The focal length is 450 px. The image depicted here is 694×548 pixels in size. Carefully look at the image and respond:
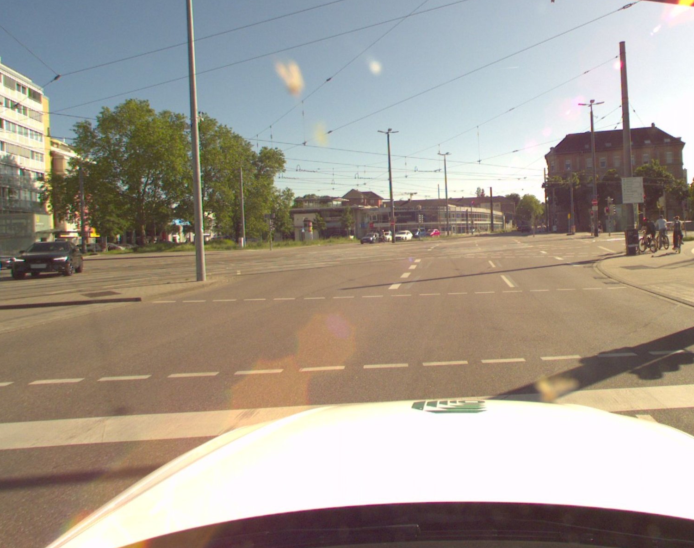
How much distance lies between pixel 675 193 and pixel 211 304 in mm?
78222

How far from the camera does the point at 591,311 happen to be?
7.46 m

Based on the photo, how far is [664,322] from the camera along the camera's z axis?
6387mm

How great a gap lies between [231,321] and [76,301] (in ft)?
16.9

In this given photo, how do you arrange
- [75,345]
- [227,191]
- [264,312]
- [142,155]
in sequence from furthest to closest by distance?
[227,191] > [142,155] > [264,312] > [75,345]

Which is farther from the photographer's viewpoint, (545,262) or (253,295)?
(545,262)

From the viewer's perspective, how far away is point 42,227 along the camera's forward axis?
149 feet

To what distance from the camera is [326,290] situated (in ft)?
41.4

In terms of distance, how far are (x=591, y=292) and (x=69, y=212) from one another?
62396 mm

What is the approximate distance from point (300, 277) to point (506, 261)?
9.19 m

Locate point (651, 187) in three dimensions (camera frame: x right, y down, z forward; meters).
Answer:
(50.52, -13.73, 65.00)

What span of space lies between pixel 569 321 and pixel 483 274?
8.12 m

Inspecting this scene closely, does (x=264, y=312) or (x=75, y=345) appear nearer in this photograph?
(x=75, y=345)

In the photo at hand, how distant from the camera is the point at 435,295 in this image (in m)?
10.7

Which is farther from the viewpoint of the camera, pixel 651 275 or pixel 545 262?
pixel 545 262

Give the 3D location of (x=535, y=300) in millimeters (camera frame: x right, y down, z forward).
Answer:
(4037, 594, 9072)

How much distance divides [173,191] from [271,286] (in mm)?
55959

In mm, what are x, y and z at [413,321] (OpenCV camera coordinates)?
(1194, 789, 7690)

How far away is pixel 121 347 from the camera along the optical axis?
7133 millimetres

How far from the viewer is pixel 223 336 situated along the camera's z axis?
24.7 feet

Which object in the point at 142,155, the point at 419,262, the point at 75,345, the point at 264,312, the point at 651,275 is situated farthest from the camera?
the point at 142,155

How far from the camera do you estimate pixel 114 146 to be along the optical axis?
2544 inches

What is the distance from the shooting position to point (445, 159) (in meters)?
73.4
